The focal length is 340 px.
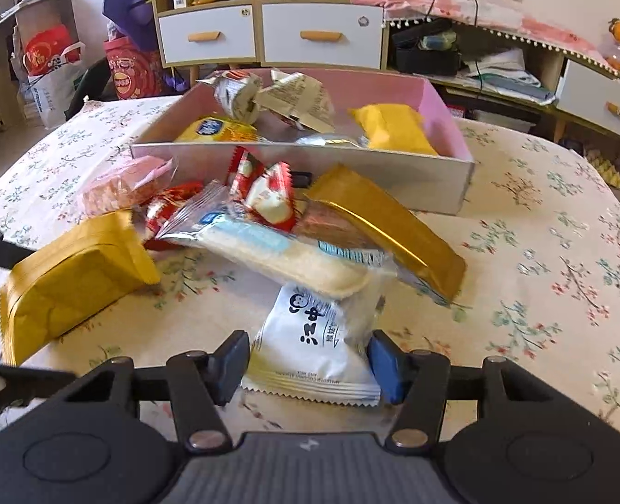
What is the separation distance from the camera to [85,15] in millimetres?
1127

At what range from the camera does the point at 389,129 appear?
9.41 inches

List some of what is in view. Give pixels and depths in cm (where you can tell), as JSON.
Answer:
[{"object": "yellow bag", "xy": [396, 130], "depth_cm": 23.7}, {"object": "long clear pack", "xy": [283, 255]}, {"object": "yellow-blue pack", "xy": [214, 130], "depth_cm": 27.2}, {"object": "counter", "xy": [564, 278], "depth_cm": 19.1}, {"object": "white pack", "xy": [311, 352], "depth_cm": 13.0}]

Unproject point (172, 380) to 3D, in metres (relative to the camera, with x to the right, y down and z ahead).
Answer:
(-0.035, 0.032, 0.077)

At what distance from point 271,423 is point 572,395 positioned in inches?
6.28

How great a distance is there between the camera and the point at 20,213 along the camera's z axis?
25.9cm

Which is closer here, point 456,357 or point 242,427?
point 242,427

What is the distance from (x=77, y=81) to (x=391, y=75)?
5.119 feet

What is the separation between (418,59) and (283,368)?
3.179 ft

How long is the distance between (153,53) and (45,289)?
4.367 ft

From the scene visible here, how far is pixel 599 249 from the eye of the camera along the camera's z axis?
211 millimetres

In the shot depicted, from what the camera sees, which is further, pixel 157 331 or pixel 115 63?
pixel 115 63

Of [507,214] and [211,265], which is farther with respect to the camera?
[507,214]

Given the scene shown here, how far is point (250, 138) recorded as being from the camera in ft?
0.892

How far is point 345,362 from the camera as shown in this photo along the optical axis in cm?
12.5

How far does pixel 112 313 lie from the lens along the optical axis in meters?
0.177

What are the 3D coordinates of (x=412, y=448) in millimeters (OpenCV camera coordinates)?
(19, 36, 53)

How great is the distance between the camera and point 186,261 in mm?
203
